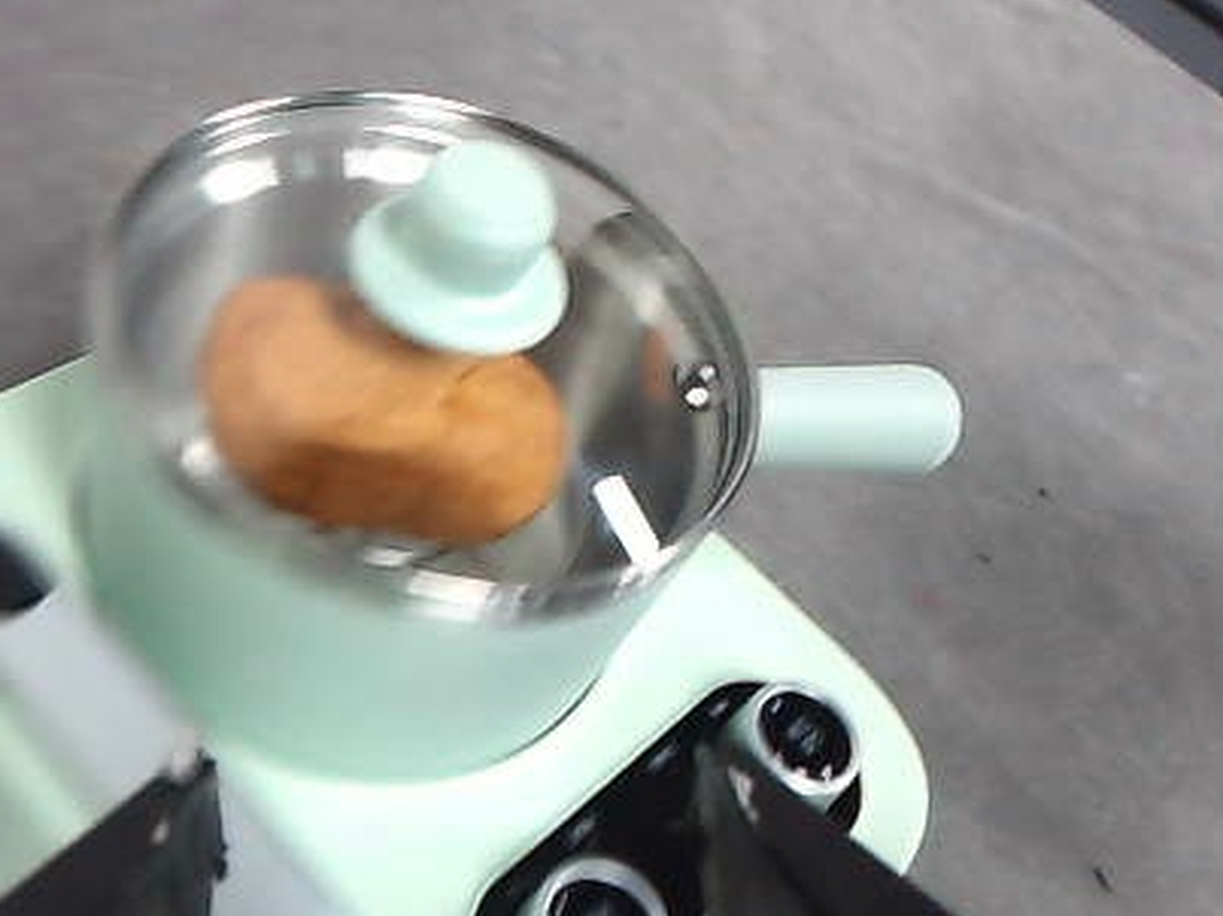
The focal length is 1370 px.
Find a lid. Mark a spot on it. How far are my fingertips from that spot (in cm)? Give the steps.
Where the fingertips would meet: at (471, 793), depth ≈ 12.3 cm
Lid: at (432, 219), depth ≈ 28.7 cm
Forward = object depth - fingertip depth = 28.7 - 12.3 = 16.4 cm
Right of the fingertips ≈ -0.7 cm
Down from the fingertips ≈ -8.0 cm
Distance = √(forward² + right² + down²) = √(16.4² + (-0.7)² + (-8.0)²) = 18.3 cm
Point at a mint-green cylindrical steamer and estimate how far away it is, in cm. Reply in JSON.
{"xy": [365, 656], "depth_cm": 28.8}
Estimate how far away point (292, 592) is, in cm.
27.7
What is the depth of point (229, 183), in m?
0.325
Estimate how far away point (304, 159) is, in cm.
33.4
